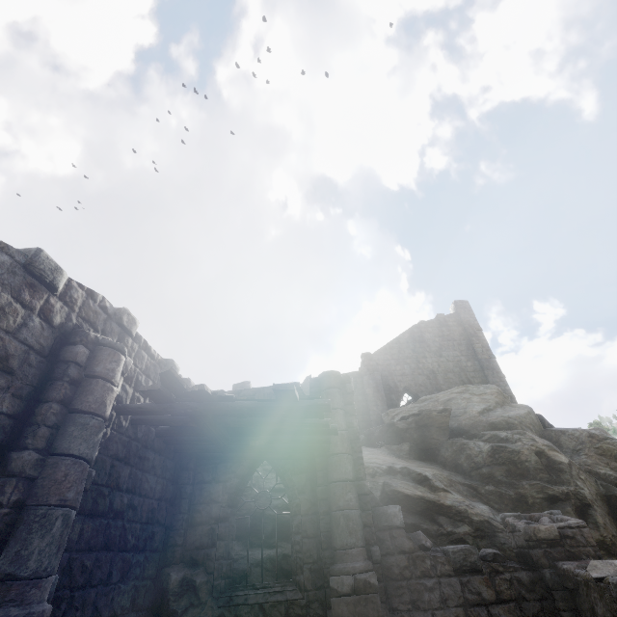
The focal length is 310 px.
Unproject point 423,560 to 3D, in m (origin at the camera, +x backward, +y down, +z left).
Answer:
(-7.11, 5.81, -2.65)

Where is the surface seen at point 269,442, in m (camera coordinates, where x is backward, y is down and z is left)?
(-7.43, 3.21, 0.94)

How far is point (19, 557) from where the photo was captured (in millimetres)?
3703

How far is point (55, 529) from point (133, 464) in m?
2.70

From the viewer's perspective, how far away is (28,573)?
12.1 ft

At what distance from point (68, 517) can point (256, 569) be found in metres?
6.17

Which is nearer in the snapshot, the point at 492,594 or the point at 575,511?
the point at 492,594

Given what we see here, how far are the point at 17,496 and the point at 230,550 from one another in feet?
18.5

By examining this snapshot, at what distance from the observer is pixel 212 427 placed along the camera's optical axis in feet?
20.9

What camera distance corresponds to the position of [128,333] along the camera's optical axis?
6875 millimetres

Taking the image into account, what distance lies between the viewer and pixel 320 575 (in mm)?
7129

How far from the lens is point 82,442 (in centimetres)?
464

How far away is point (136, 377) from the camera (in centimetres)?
706

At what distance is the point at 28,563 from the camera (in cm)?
371

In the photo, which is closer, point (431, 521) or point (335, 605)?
point (335, 605)

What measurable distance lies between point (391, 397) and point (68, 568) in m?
20.8

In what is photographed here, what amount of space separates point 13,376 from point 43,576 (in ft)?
8.37

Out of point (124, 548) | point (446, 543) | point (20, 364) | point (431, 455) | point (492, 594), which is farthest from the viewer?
point (431, 455)

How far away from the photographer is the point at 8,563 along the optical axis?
3637mm

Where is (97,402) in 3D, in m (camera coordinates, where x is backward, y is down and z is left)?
(-5.05, 1.54, 3.45)

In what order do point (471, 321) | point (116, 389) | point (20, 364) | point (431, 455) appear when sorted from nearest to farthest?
point (20, 364), point (116, 389), point (431, 455), point (471, 321)

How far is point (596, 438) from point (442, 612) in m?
12.0

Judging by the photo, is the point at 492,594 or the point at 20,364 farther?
the point at 492,594
